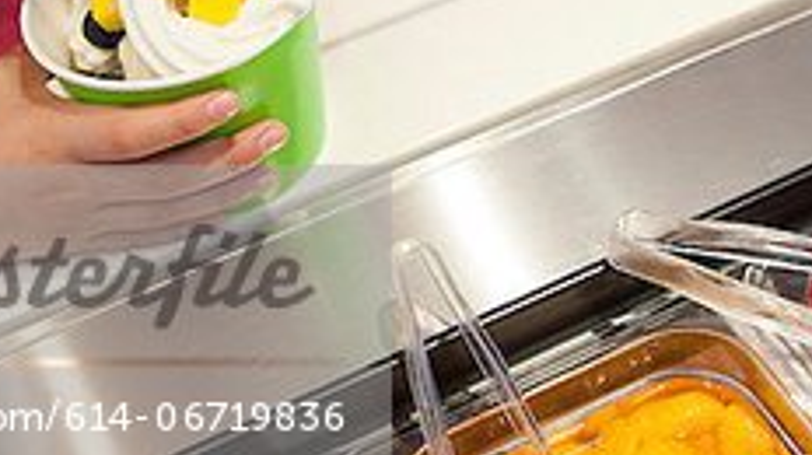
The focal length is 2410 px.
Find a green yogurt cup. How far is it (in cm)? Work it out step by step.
Position in the image: (246, 78)
Opposite edges: (22, 1), (320, 85)
Size in the image = sqrt((320 - 22)**2 + (85 - 1)**2) = 310 px
Physical size ~ 10.2 cm
Depth = focal length * physical size / size in the image = 2410 * 10.2 / 310 = 79.3 cm
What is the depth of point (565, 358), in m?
0.828
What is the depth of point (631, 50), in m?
0.888
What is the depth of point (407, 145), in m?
0.861
